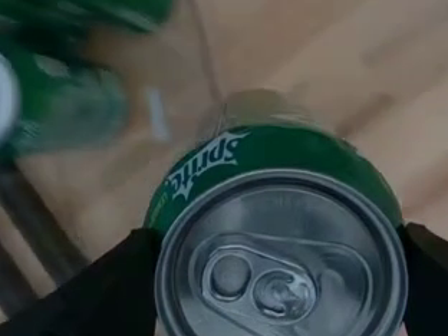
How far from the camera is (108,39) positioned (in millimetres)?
346

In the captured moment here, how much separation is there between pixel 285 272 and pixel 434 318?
1.16 inches

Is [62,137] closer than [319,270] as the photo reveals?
No

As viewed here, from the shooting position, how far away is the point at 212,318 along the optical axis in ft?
0.330

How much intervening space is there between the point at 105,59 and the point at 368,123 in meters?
0.196

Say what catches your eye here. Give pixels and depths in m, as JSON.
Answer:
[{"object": "green can", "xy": [279, 278], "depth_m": 0.098}]

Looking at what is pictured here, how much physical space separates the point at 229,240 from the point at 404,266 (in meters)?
0.035

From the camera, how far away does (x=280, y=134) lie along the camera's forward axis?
0.104 meters

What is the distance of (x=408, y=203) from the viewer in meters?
0.312

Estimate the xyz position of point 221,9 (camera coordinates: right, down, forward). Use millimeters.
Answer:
(-2, -111, 327)

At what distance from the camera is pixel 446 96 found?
30.2 cm

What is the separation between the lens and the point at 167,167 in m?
0.345

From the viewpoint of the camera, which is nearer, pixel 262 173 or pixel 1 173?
pixel 262 173

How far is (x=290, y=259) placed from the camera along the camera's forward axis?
97 mm

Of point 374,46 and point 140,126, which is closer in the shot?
point 374,46

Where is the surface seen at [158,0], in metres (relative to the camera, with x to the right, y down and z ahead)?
(-0.043, -0.109, 0.304)

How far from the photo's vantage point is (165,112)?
1.119 feet

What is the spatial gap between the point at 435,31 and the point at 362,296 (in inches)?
10.15
